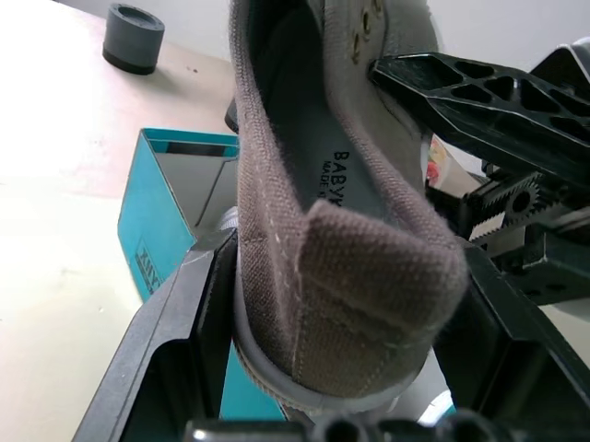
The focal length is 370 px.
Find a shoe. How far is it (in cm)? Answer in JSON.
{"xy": [351, 280], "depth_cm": 5.4}
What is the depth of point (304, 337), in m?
0.063
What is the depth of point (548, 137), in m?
0.094
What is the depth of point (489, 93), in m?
0.100
